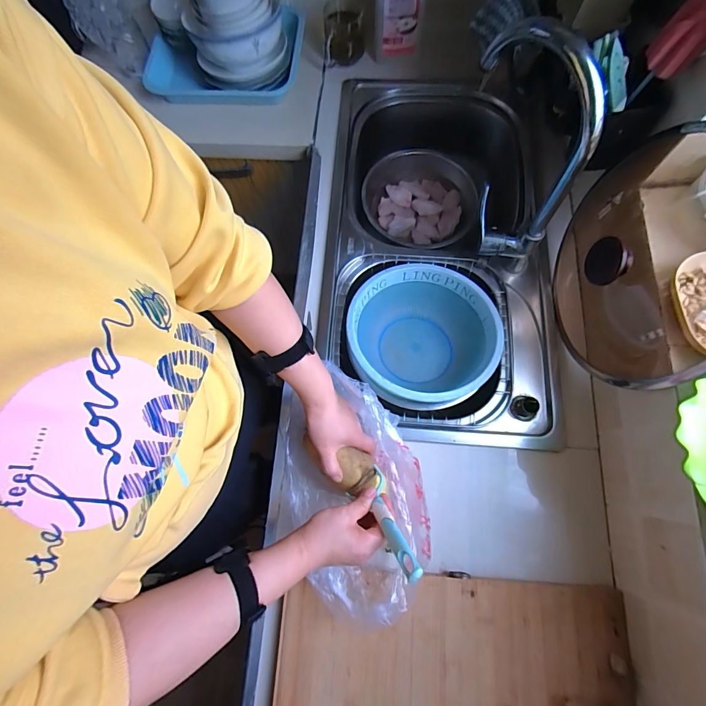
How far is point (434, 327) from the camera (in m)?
0.583
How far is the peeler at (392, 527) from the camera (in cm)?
44.9
